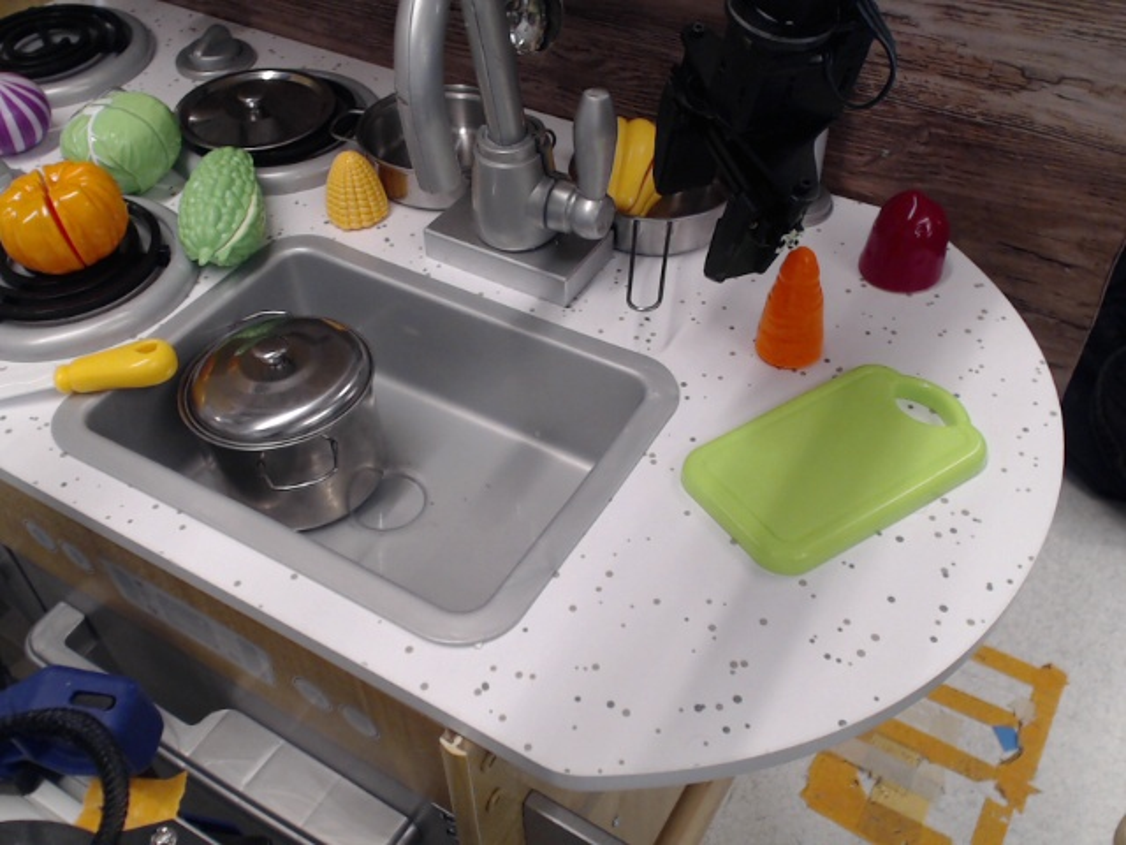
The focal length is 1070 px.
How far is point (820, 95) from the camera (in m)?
0.399
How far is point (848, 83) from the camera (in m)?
0.399
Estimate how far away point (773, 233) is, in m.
0.404
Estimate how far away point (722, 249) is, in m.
0.425
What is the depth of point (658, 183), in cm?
47.0
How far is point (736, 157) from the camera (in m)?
0.421
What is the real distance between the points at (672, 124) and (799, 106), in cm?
6.0
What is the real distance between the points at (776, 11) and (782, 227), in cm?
7.7
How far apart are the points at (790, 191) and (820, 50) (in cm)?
5.0
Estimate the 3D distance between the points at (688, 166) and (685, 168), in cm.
0.2
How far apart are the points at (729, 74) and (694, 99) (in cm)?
4.3
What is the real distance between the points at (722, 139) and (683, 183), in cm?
5.1
